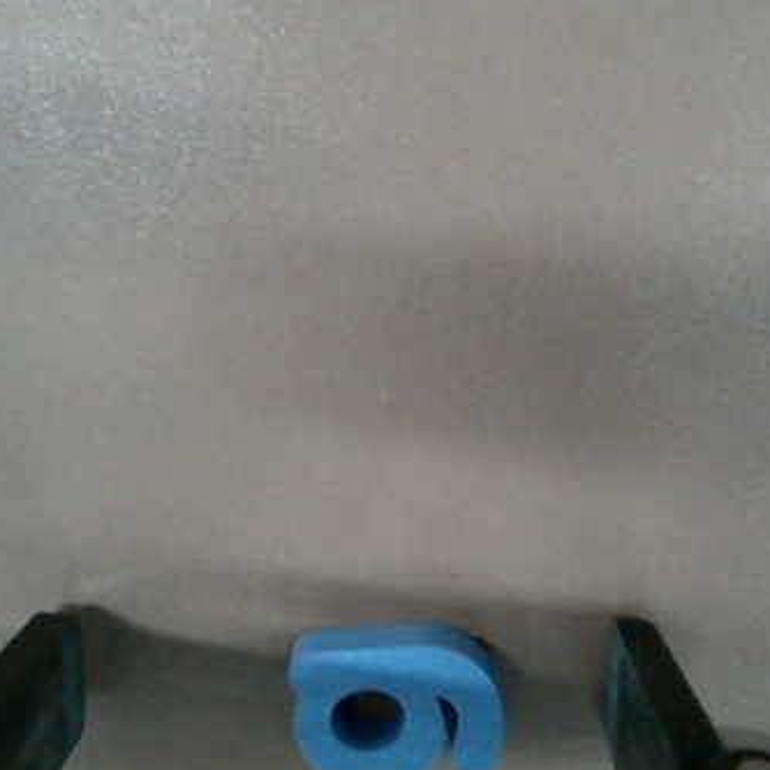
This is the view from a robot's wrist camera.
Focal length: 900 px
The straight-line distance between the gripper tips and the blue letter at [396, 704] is 2 centimeters.
